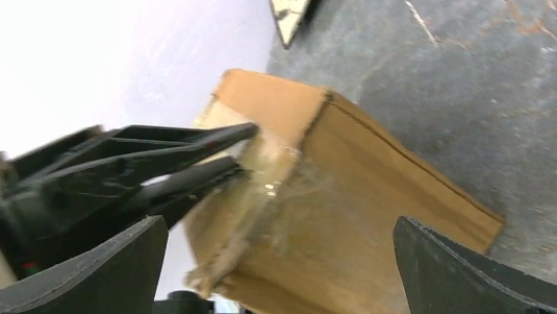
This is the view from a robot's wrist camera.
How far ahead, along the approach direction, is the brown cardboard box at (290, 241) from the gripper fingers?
Approximately 0.6 inches.
